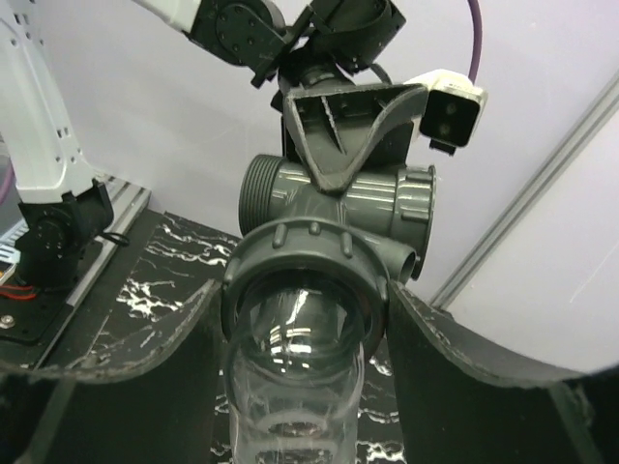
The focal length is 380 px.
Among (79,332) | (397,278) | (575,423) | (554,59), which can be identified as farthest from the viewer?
(554,59)

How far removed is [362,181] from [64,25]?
657mm

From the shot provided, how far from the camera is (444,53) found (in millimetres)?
655

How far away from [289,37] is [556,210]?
2.233 ft

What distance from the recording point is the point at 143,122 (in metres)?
0.694

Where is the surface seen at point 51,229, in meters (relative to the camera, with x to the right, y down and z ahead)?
(-0.283, -0.007, 0.405)

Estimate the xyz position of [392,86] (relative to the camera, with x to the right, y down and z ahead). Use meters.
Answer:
(0.052, -0.099, 0.251)

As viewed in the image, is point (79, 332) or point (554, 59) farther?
point (554, 59)

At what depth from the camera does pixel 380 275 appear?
0.456ft

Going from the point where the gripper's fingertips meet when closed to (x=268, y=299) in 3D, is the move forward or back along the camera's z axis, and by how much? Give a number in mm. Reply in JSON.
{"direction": "back", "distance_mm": 18}

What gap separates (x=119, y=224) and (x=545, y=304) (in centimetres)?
78.5

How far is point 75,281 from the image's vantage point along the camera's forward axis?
1.631 feet

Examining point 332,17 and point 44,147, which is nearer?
point 332,17

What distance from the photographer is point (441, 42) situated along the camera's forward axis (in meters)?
0.644

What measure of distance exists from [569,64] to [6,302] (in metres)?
0.938

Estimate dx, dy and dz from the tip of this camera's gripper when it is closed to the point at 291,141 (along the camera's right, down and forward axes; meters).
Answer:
(-0.013, -0.083, 0.107)

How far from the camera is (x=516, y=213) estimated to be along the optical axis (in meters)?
0.814

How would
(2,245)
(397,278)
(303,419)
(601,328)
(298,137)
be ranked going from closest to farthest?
(303,419), (397,278), (298,137), (2,245), (601,328)

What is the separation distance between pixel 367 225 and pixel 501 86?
63.8cm

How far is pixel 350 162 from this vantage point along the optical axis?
0.219 meters

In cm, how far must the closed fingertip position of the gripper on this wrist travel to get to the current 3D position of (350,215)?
7.1

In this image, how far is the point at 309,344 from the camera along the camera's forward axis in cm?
12.4

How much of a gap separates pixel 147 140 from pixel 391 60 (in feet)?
1.543

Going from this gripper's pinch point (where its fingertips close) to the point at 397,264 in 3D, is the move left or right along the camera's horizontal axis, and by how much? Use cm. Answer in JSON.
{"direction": "right", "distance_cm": 4.1}

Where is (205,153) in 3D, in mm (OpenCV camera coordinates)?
(-208, -160, 729)

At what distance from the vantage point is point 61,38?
0.614 meters
